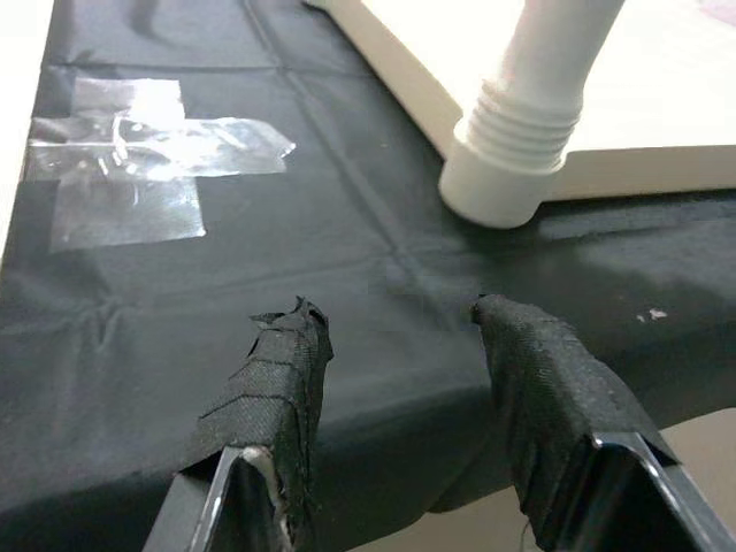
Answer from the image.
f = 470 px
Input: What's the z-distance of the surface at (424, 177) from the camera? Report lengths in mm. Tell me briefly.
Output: 236 mm, roughly.
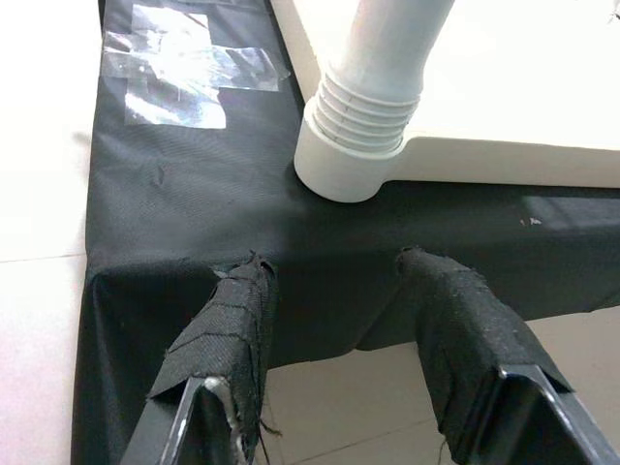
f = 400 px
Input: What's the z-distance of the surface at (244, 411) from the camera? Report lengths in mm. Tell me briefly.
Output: 68 mm, roughly.
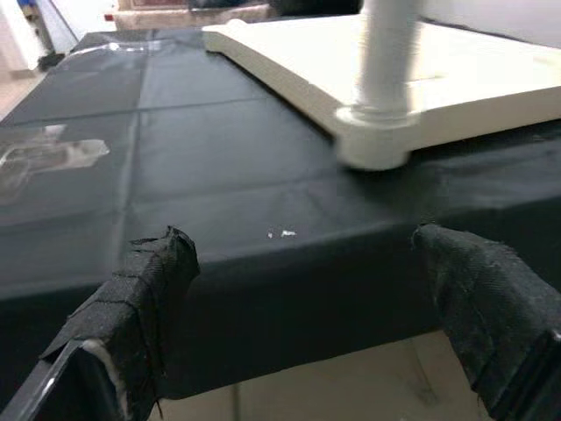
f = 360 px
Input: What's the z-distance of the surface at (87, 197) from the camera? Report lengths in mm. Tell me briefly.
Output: 237 mm, roughly.
